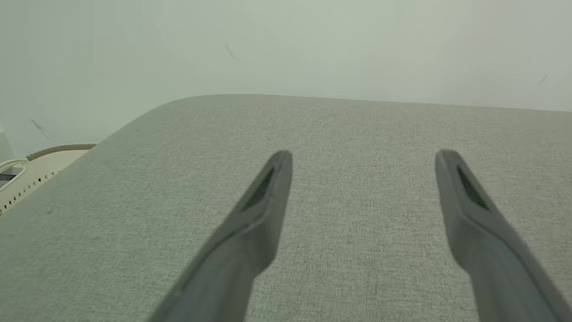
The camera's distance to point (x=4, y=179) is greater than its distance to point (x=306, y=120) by four hundred five millimetres.
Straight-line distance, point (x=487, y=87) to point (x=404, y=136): three hundred thirty millimetres.
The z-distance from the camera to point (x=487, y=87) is five hundred eighty-seven millimetres.
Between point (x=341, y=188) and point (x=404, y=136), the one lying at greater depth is point (x=404, y=136).
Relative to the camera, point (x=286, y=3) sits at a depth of six hundred nine millimetres.
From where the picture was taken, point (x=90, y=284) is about two hundred sixty-seven millimetres away.
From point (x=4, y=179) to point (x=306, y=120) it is seven hundred eighteen millimetres.
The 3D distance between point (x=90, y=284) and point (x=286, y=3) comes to five hundred four millimetres.
